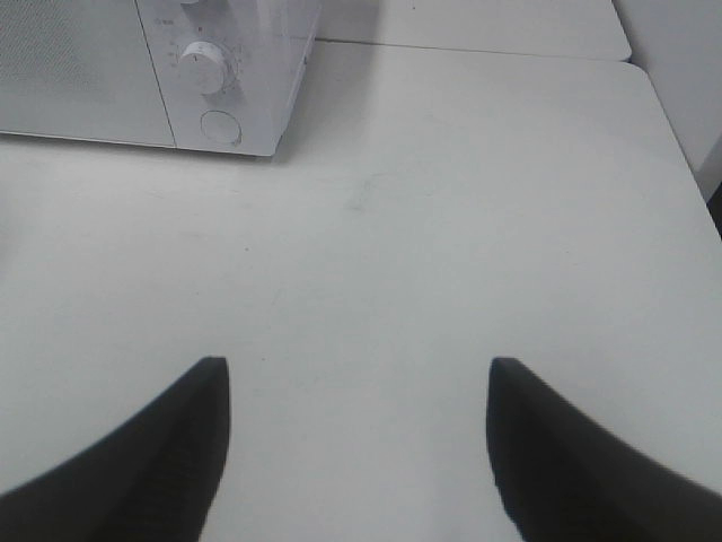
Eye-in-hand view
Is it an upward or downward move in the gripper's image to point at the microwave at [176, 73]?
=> up
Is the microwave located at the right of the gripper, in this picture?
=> no
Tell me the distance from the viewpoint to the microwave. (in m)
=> 0.467
